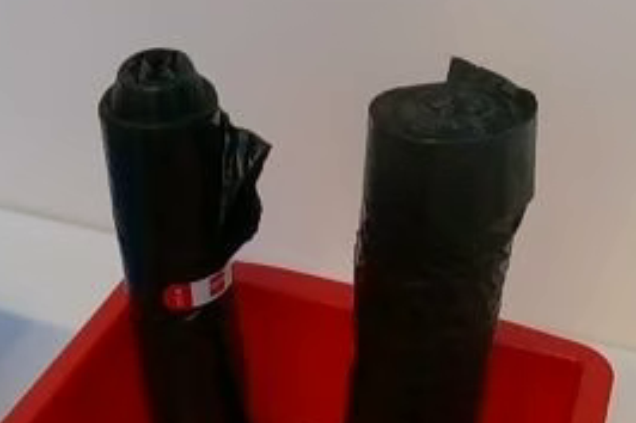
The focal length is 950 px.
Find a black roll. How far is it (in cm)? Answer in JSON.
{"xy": [448, 142], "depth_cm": 24.7}
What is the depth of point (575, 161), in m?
0.388
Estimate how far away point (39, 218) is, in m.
0.527
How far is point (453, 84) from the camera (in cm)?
26.9
